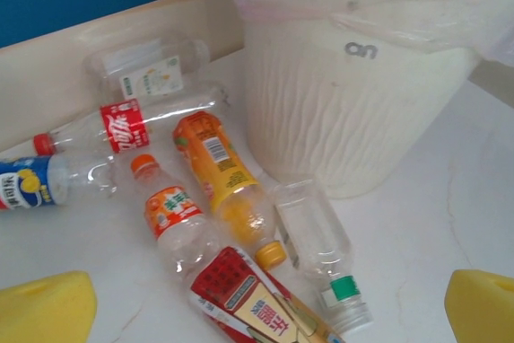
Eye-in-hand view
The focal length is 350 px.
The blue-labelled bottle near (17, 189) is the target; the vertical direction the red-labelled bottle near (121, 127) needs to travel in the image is down.
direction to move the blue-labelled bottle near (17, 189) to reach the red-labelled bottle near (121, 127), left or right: right
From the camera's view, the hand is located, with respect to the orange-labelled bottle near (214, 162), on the right.
